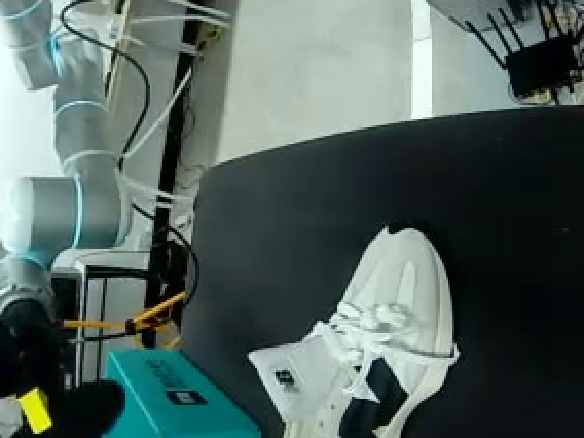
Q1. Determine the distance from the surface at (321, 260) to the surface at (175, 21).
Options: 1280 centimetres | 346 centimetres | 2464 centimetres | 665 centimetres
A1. 346 centimetres

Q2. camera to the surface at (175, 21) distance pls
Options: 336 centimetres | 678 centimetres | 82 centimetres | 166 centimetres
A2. 336 centimetres

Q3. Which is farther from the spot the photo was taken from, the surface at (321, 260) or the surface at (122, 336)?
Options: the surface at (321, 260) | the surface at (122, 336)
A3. the surface at (122, 336)

